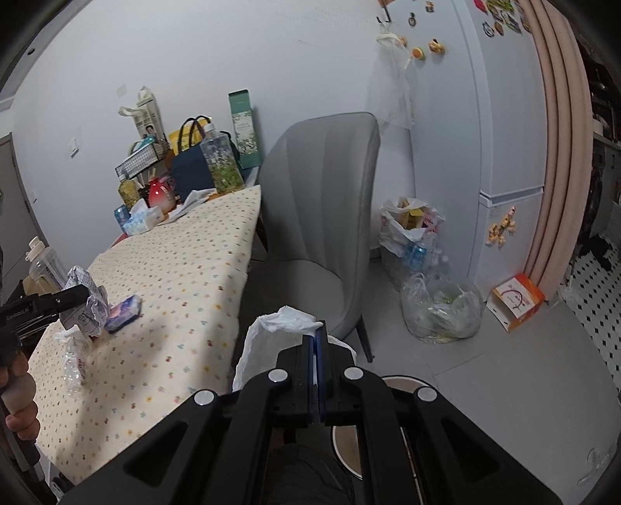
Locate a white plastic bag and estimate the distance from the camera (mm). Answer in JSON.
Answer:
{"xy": [264, 342], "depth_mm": 123}

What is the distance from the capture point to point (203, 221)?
53.0 cm

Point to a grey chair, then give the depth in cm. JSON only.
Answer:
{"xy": [322, 218], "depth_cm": 69.0}

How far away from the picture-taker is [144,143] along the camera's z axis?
762 millimetres

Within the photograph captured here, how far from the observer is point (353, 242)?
495mm

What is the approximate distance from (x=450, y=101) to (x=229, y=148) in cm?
77.0

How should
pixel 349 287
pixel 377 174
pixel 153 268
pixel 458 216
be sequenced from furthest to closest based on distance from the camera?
pixel 377 174 > pixel 458 216 > pixel 349 287 > pixel 153 268

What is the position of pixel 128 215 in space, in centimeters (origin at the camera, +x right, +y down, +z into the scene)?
(-72.2, -20.4, 72.9)

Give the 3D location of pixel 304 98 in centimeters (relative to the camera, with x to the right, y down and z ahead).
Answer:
(-2.8, -73.5, 85.5)

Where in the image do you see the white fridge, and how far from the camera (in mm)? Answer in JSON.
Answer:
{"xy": [481, 117], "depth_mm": 487}

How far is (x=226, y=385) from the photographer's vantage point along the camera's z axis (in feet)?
0.775

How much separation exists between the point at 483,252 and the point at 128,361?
1.059m

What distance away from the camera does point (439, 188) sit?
35.37 inches

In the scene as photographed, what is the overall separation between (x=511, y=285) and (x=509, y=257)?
16.4 centimetres

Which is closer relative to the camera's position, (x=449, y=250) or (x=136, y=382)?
(x=136, y=382)

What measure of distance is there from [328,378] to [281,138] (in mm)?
788

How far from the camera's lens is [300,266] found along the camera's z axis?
0.807m

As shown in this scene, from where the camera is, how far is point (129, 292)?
1.169ft

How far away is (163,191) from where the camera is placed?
0.706 meters

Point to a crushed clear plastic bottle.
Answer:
(74, 365)

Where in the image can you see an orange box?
[516, 301]

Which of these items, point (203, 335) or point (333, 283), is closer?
point (203, 335)
